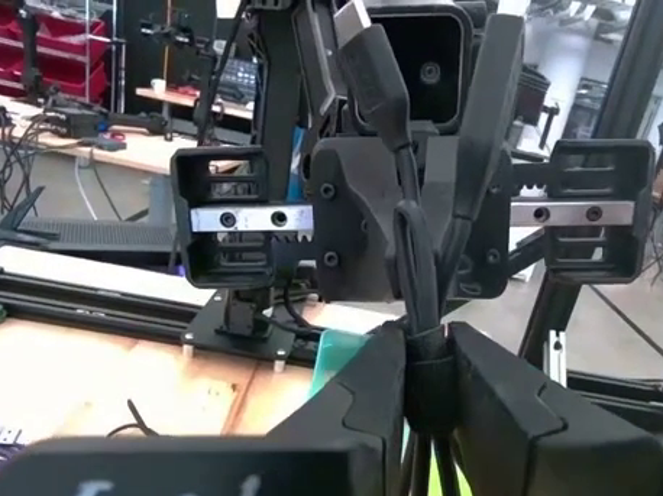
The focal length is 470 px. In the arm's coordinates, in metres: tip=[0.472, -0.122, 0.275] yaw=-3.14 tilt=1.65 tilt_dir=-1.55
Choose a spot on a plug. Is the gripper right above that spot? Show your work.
Plug: at (358, 35)
Where the gripper would land: (429, 346)
Error right in the picture ~ -0.033 m
Error up in the picture ~ 0.020 m
Picture right, in the arm's axes = (cos(yaw), sin(yaw)) = (cos(-3.14), sin(-3.14)) = (-1.000, -0.002)
Picture up, in the arm's axes = (-sin(yaw), cos(yaw)) = (0.002, -1.000)
Move = error right * picture right + error up * picture up = -0.033 * (-1.000, -0.002) + 0.020 * (0.002, -1.000) = (0.033, -0.020) m
Target = tip + move = (0.472, -0.122) + (0.033, -0.020) = (0.505, -0.142) m
Distance to move = sqrt(0.033**2 + (-0.020)**2) = 0.039 m
Lined up (within 0.02 m)? 0.039 >= 0.02, so no
